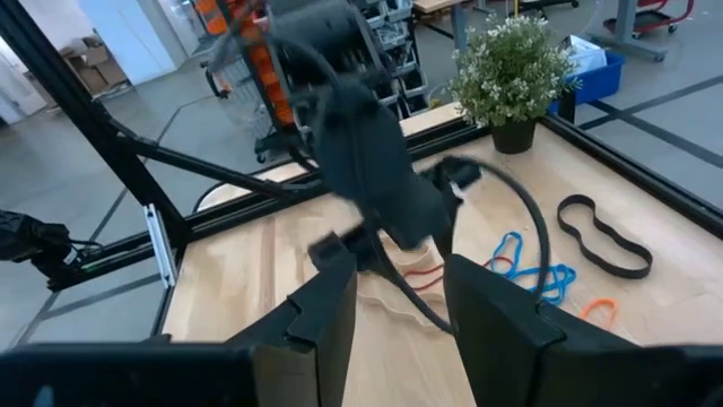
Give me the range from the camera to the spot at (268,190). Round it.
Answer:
69 cm.
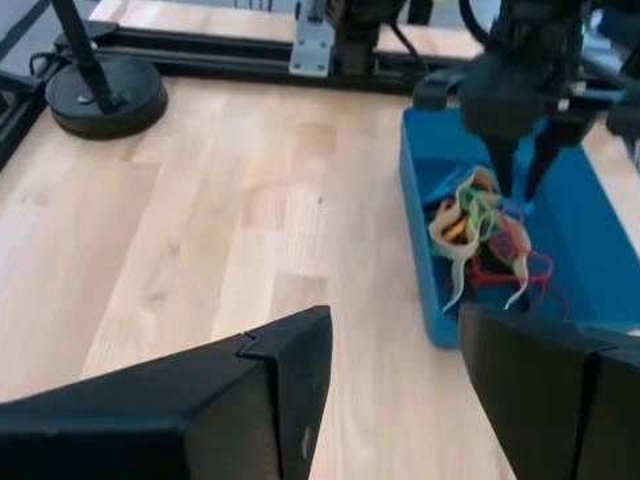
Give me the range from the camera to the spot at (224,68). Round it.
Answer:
56 cm.
